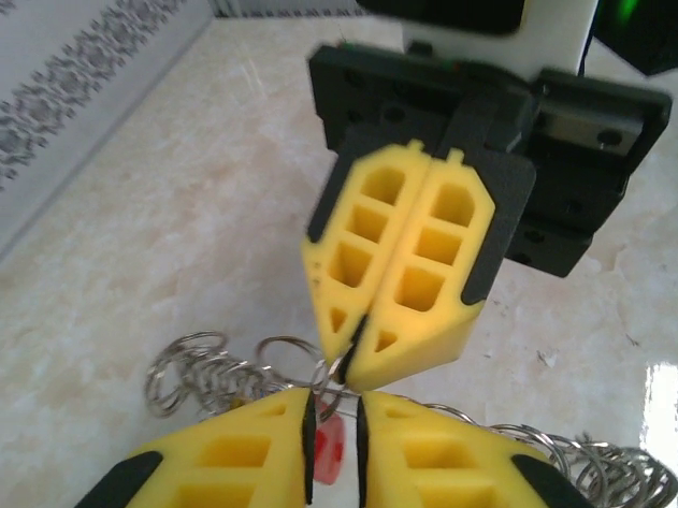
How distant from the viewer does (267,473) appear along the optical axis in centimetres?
6.0

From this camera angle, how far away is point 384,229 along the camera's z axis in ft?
0.383

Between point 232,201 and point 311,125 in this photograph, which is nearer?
point 232,201

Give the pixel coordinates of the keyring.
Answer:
(211, 374)

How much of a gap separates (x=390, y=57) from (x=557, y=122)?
5.3 cm

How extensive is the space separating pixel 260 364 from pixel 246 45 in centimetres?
53.7

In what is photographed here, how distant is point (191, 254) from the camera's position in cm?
44.7

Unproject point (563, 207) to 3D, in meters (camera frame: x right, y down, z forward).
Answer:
(0.073, -0.015, 0.137)

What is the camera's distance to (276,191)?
0.471m

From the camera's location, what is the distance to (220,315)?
39.6 cm

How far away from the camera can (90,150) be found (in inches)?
23.69

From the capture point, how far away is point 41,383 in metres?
0.395

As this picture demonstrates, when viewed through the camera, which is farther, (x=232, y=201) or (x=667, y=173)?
(x=232, y=201)

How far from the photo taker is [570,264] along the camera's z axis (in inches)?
5.89

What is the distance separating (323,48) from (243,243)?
0.324m

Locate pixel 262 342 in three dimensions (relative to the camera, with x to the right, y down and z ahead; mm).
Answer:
(-66, 77, 366)

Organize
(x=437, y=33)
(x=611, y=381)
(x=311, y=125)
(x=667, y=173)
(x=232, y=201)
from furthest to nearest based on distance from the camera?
(x=311, y=125)
(x=232, y=201)
(x=667, y=173)
(x=611, y=381)
(x=437, y=33)
